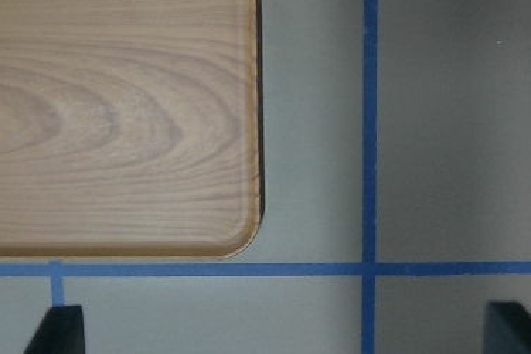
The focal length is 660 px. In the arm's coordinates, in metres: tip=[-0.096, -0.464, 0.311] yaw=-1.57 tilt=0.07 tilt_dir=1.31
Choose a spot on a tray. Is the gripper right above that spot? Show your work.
Tray: at (50, 109)
Where the gripper would land: (280, 121)
Offset right in the picture ≈ -0.171 m
Offset up in the picture ≈ 0.010 m
Picture right, in the arm's axes = (cos(yaw), sin(yaw)) = (cos(-1.57), sin(-1.57)) = (0.001, -1.000)
Picture up, in the arm's axes = (-sin(yaw), cos(yaw)) = (1.000, 0.001)
Move = offset right × picture right + offset up × picture up = -0.171 × (0.001, -1.000) + 0.010 × (1.000, 0.001) = (0.010, 0.171) m
New position = tip + move = (-0.096, -0.464) + (0.010, 0.171) = (-0.086, -0.293) m
Distance to move = √(0.010² + 0.171²) = 0.171 m
Lined up (within 0.02 m)? 0.171 ≥ 0.02, so no
